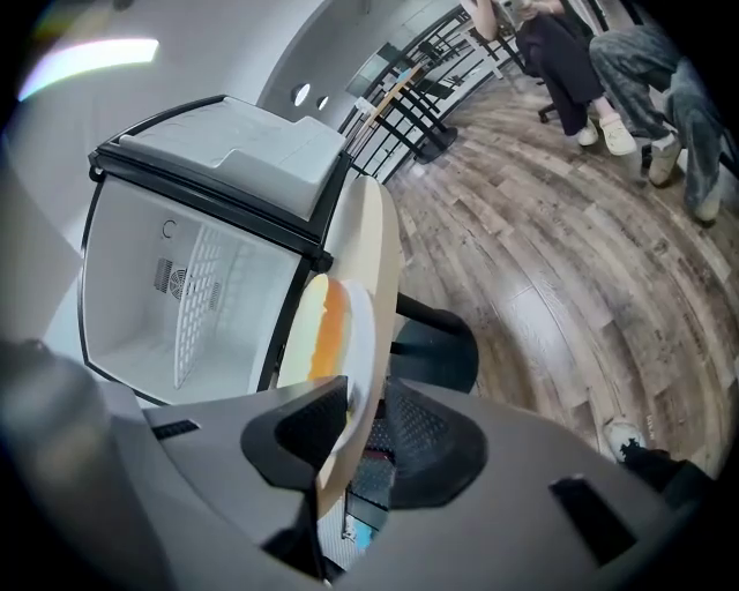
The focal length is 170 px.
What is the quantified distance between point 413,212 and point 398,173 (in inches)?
39.53

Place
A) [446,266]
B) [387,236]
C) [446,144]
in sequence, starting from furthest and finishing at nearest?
[446,144]
[446,266]
[387,236]

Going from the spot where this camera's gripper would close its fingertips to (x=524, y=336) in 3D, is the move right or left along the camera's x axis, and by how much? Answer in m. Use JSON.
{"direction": "right", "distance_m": 0.634}

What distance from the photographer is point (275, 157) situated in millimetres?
179

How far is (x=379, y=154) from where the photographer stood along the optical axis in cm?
209.9

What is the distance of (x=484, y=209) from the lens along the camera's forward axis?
0.875 metres

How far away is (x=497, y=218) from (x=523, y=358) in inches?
28.62

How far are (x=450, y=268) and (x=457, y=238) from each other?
8.13 inches

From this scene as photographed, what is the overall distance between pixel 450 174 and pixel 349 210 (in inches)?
55.70

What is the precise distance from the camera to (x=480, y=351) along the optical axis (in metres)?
0.681

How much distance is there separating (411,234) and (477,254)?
0.641 meters

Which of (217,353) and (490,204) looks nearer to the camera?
(217,353)

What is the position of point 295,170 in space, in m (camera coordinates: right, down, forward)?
(-0.097, -0.162, 0.191)

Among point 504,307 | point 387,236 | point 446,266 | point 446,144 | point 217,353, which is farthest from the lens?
point 446,144

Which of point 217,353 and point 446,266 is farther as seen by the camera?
point 446,266

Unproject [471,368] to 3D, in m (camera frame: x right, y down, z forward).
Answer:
(0.460, 0.336, 0.680)

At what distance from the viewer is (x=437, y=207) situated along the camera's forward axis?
1.229 m

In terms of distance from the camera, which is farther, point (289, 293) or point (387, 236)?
point (289, 293)

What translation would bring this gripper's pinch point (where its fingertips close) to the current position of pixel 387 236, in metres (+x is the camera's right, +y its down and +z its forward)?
(0.026, -0.111, 0.062)

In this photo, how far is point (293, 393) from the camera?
0.077 metres

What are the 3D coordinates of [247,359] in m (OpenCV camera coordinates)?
(-0.355, 0.193, 0.435)

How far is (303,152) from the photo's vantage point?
223mm

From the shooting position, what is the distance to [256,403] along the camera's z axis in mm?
61

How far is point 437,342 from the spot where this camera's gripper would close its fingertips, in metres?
0.870

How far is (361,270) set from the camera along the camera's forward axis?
17.6 centimetres

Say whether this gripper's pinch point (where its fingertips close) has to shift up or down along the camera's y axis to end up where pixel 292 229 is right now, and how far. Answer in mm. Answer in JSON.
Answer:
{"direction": "up", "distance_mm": 142}

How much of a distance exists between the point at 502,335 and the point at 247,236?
0.896 m
